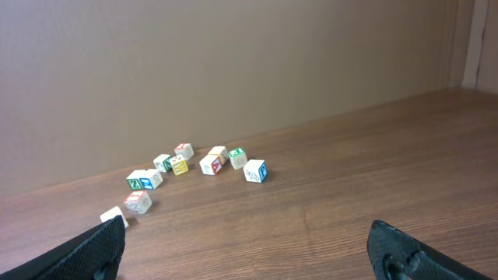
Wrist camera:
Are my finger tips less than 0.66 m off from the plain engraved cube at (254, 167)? Yes.
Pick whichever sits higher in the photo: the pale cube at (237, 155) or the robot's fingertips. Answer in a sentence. The pale cube at (237, 155) is higher in the photo.
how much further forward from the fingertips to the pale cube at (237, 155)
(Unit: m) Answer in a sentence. To be level with the pale cube at (237, 155), the gripper must still advance 0.376 m.
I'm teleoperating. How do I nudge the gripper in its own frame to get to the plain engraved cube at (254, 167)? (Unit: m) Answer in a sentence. Go 0.012 m to the right, 0.160 m down and 0.315 m forward.
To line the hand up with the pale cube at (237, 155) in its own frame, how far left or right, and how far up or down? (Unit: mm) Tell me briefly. You'd move 20 mm to the left and 168 mm down.
